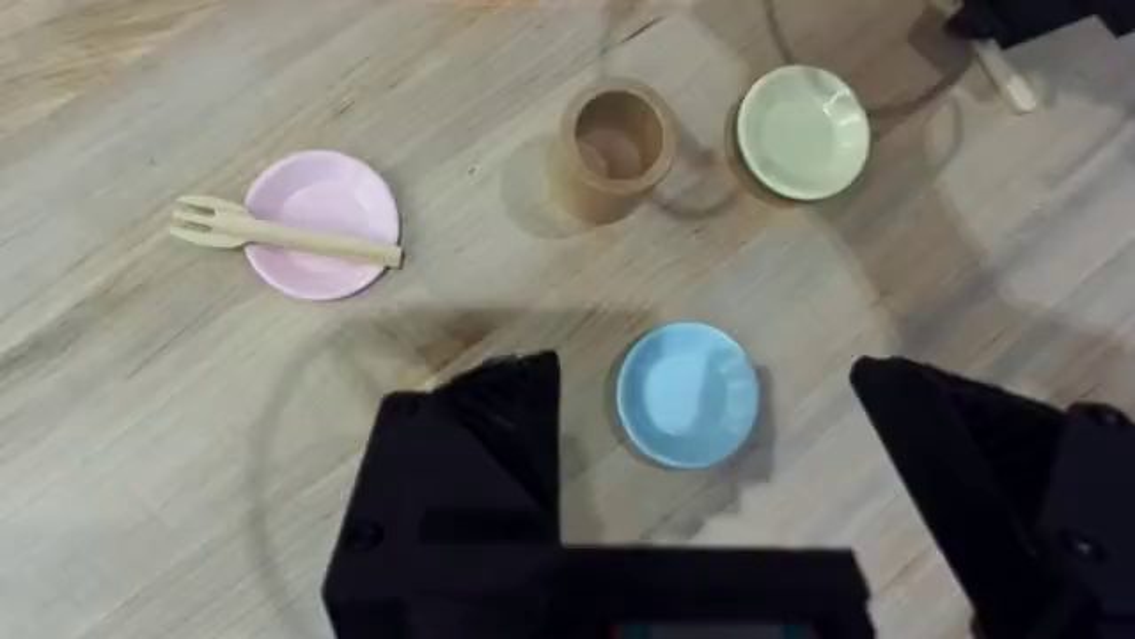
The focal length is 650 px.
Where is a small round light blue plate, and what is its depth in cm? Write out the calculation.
Pixel: (688, 394)
Endpoints: (687, 323), (687, 469)
Size in the image = 469 − 323 = 146 px
Real size ≈ 7.9 cm
Depth = focal length × real size / size in the image = 650 × 7.9 / 146 = 35.2 cm
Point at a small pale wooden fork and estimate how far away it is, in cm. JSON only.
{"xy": [281, 236], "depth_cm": 32.7}
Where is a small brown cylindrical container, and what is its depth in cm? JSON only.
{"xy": [618, 144], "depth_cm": 35.9}
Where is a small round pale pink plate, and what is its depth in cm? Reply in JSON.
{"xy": [321, 222], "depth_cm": 34.1}
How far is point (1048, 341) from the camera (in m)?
0.39
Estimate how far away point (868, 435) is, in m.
0.37
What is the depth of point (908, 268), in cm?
38.5
